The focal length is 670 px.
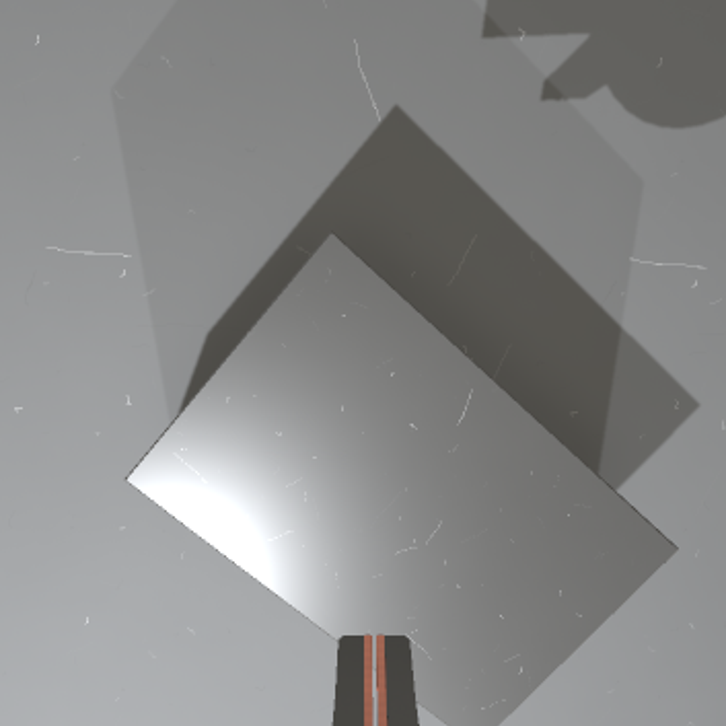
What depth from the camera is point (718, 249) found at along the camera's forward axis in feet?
1.21

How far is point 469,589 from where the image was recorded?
28.5 cm

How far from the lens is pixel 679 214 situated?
1.199 ft

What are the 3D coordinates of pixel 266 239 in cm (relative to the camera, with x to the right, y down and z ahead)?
(-5.0, -6.2, 35.3)

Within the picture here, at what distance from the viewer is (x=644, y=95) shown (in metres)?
0.36

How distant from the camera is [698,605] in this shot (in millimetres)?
393

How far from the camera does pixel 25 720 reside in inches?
14.75

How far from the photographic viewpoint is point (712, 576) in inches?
15.42

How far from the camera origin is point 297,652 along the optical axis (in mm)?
381

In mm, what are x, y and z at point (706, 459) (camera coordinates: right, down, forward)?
(197, 57, 383)

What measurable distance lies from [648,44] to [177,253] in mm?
257
